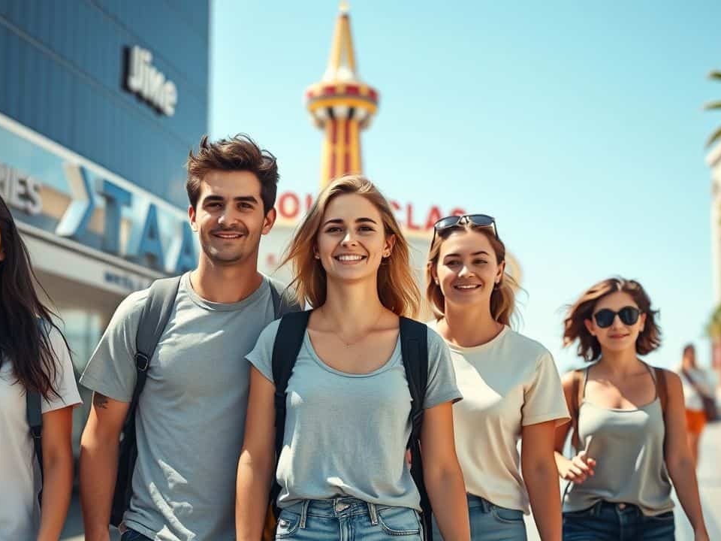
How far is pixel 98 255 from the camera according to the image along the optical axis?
21.0 meters

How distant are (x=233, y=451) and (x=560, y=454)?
2152 millimetres

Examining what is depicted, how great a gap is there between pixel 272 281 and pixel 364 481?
106cm

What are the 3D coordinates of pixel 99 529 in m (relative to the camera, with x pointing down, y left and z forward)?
(0.97, 0.98, 3.79)

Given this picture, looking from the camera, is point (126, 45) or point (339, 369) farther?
point (126, 45)

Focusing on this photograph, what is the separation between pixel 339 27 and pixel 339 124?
204 inches

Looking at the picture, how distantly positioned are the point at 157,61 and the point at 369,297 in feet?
81.8

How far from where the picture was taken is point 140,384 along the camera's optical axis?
3.87 m

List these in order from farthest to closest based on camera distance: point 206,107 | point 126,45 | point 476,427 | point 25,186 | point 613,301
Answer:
point 206,107 > point 126,45 > point 25,186 > point 613,301 > point 476,427

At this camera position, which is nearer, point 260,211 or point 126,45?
point 260,211

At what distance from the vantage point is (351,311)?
374 centimetres

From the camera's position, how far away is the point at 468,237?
455 centimetres

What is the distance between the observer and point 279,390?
11.5 feet

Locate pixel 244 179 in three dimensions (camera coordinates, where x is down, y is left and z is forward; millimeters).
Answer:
(-359, 457, 3986)

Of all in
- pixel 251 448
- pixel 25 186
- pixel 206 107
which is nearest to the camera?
pixel 251 448

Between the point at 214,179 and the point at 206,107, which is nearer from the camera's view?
the point at 214,179

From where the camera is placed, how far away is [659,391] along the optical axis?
5.13 meters

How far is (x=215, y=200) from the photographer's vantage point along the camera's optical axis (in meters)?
3.95

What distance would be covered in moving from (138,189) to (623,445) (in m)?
22.3

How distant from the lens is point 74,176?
2055 cm

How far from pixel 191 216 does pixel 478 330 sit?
137 centimetres

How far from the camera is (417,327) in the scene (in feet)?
12.1

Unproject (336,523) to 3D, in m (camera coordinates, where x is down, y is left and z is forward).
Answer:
(0.83, 0.08, 3.33)
